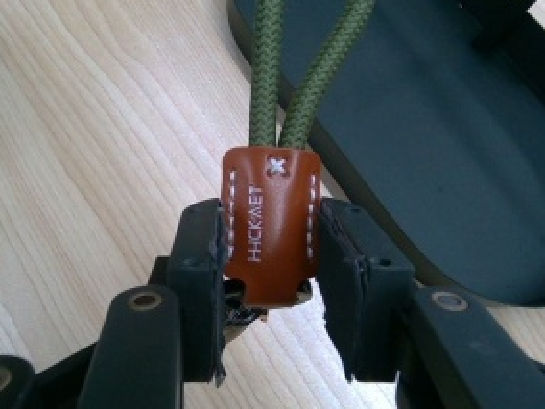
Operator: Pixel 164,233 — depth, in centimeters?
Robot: ~23.0 centimeters
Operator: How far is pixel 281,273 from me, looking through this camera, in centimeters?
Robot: ~9.8 centimeters
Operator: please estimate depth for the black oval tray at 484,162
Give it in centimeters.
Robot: ~27.0 centimeters
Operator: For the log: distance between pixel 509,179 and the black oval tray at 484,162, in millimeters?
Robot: ~18 millimeters
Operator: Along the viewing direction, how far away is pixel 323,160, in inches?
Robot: ~10.0 inches
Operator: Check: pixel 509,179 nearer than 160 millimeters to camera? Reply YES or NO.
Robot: NO
